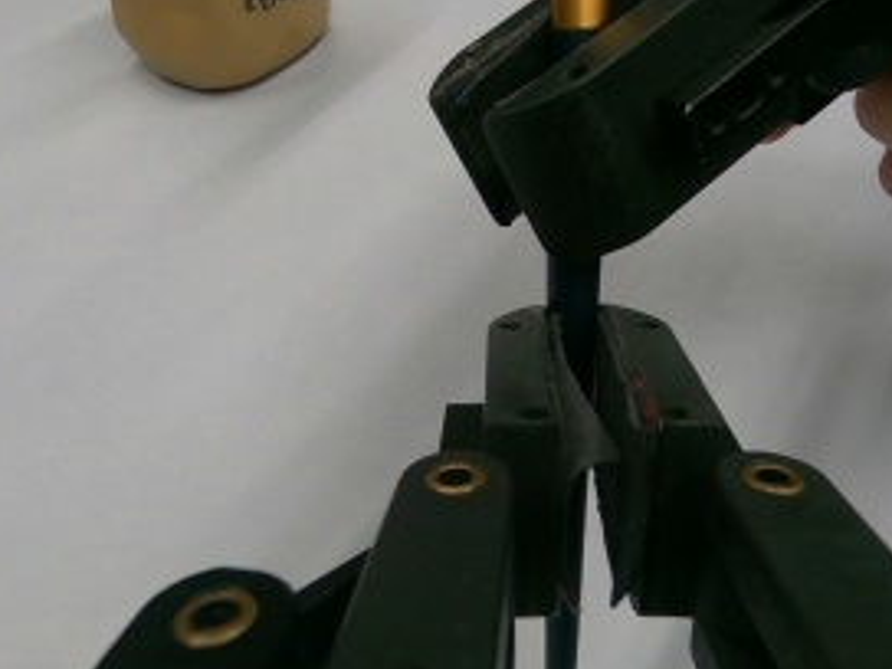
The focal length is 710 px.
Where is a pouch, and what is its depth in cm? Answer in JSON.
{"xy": [214, 8], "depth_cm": 25.6}
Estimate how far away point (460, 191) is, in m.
0.253
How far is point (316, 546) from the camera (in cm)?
17.2
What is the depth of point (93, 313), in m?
0.214
